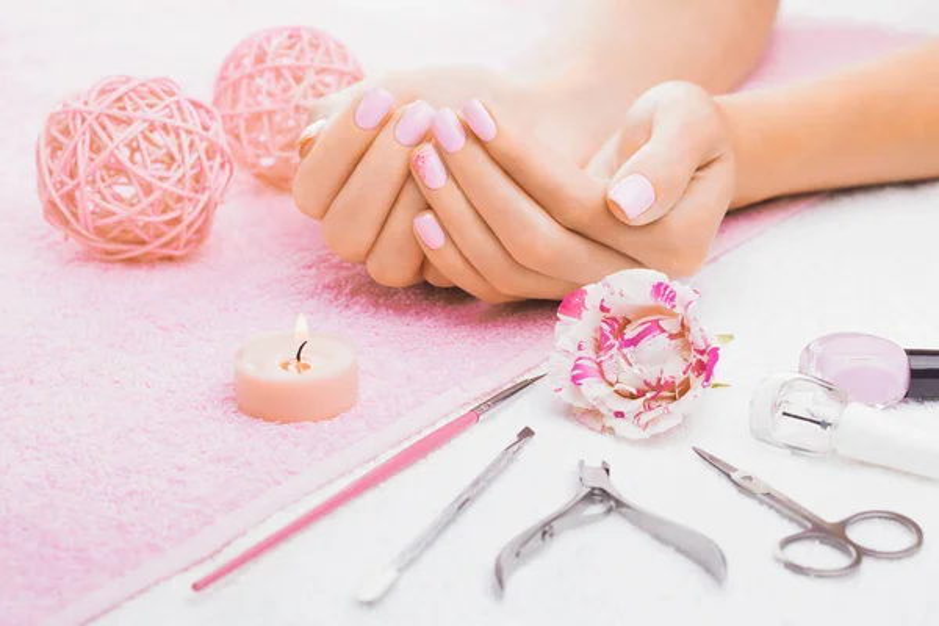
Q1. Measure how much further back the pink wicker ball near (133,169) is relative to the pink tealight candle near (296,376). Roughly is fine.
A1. 93 millimeters

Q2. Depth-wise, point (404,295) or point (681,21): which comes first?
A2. point (404,295)

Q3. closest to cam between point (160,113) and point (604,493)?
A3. point (604,493)

